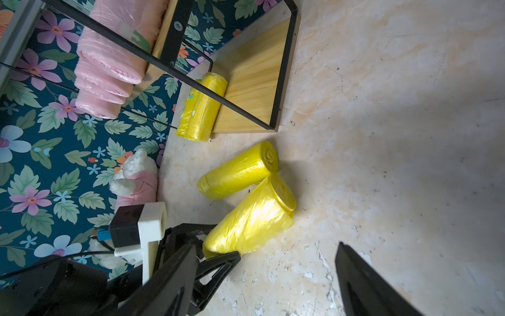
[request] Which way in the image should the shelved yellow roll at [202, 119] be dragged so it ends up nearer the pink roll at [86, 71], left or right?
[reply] left
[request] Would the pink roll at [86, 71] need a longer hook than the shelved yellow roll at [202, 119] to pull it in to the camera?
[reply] no
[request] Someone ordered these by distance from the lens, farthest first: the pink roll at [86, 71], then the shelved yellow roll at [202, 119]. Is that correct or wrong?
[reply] wrong
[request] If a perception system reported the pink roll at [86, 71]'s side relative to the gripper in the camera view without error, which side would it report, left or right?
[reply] left
